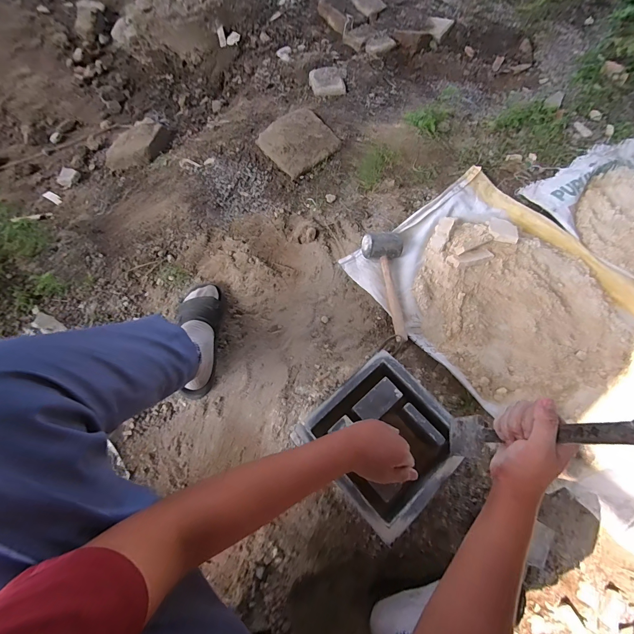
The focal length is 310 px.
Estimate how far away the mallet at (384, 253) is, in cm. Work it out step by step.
Edges: (392, 231), (397, 341)
Physical size ~ 27.5 cm
Size in pixels = sqrt((397 - 392)**2 + (341 - 231)**2) = 110 px
Depth = focal length * physical size / size in pixels = 310 * 27.5 / 110 = 77.5 cm
